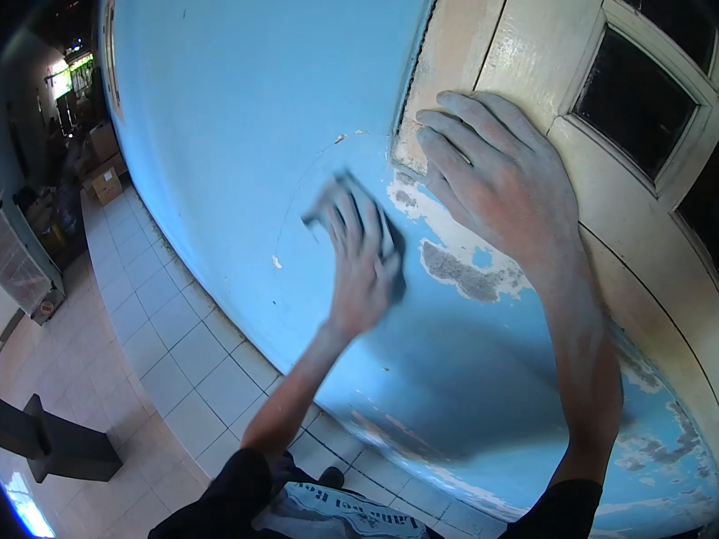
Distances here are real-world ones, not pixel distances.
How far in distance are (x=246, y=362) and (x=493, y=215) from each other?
5.133 ft

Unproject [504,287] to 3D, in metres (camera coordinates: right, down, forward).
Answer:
(0.137, 0.016, 0.236)

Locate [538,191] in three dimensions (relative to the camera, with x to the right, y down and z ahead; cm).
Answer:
(10.6, -4.7, 13.5)

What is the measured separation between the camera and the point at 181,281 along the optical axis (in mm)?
1658

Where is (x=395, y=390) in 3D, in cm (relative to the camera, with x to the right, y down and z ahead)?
(7.7, 26.5, 56.1)

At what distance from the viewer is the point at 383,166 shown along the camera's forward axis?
248 mm

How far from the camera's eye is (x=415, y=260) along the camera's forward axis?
29.5cm

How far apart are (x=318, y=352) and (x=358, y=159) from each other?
0.741 ft

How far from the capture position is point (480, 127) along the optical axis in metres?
0.138

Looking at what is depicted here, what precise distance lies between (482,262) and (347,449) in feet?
4.468

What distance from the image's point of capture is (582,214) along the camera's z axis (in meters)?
0.149

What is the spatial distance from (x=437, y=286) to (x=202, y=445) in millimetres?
1623

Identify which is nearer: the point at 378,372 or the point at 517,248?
the point at 517,248

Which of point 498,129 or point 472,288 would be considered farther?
point 472,288

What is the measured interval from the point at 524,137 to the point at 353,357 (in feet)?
1.783

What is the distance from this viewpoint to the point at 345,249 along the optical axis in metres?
0.326

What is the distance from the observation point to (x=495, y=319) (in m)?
0.267

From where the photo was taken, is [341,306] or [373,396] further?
[373,396]

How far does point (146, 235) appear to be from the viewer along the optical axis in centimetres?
184.3

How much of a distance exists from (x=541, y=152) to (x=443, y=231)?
5.12 inches

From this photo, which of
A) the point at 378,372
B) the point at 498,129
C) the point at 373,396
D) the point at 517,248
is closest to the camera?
the point at 498,129

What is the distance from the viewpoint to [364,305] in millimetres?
313

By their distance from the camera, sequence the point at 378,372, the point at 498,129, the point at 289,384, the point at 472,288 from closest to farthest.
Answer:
1. the point at 498,129
2. the point at 472,288
3. the point at 289,384
4. the point at 378,372
